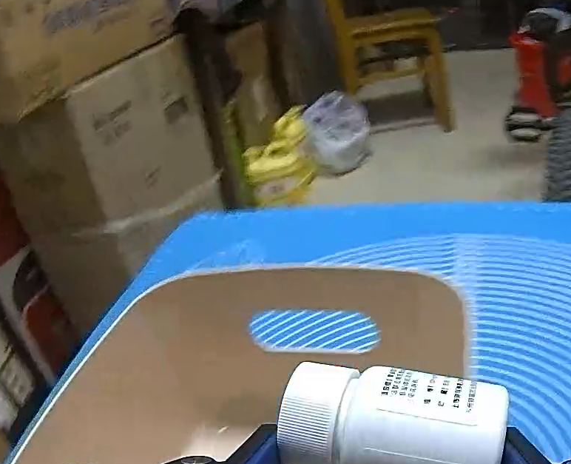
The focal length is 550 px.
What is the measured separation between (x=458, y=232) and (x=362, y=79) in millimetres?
1517

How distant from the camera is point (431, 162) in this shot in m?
1.769

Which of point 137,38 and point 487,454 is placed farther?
point 137,38

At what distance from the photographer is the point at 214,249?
1.973ft

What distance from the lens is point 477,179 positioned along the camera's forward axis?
5.215 ft

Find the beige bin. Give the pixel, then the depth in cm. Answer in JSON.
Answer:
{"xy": [187, 354], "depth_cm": 34.7}

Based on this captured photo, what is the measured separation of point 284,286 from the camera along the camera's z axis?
31.7cm

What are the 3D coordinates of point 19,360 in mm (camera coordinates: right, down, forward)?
(-586, 249, 1080)

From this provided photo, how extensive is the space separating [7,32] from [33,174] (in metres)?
0.299

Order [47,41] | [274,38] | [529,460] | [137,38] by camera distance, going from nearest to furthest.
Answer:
[529,460]
[47,41]
[137,38]
[274,38]

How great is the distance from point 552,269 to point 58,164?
81.7cm

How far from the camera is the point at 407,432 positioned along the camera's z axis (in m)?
0.110

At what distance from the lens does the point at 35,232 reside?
1.050 meters

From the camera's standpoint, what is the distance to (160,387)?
335 mm

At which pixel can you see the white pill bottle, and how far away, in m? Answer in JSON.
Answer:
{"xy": [394, 437], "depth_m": 0.110}

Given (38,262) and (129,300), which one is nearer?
(129,300)

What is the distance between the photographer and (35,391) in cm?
111.2

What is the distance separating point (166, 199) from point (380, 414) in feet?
3.431

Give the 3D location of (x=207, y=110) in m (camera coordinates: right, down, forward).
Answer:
(-0.189, -0.286, 1.279)
